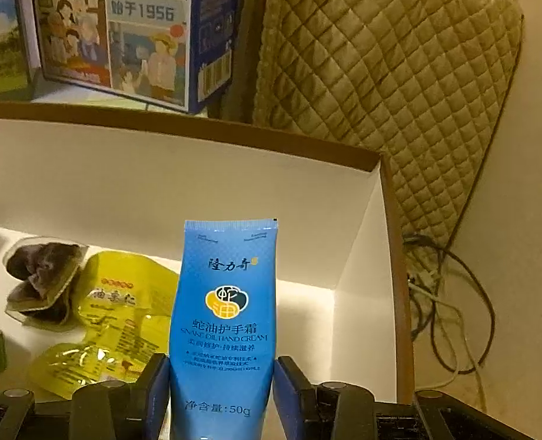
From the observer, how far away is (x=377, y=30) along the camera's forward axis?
520 millimetres

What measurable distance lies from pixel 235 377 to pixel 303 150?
0.138 m

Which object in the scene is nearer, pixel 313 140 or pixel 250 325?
pixel 250 325

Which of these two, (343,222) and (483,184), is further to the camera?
(483,184)

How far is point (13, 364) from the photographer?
23.2 cm

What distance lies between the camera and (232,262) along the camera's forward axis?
175 mm

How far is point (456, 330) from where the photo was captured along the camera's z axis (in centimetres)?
70.2

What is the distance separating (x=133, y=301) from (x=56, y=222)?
0.321ft

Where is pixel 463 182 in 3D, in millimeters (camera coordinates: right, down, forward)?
(333, -69, 712)

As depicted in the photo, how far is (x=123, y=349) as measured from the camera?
23.5 cm

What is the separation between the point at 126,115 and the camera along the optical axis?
235mm

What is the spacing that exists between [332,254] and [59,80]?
41.2 cm

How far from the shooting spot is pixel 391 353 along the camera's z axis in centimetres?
16.0

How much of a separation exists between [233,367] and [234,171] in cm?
13.5

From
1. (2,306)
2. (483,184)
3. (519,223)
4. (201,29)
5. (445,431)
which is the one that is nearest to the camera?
(445,431)

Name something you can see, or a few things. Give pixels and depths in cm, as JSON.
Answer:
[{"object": "brown-rimmed box", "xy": [390, 230], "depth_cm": 20.0}, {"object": "blue hand-cream tube", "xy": [223, 324], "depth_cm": 15.2}]

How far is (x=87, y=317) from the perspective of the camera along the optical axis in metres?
0.244

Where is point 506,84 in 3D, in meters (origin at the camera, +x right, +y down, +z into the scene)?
(0.380, -0.222, 0.611)
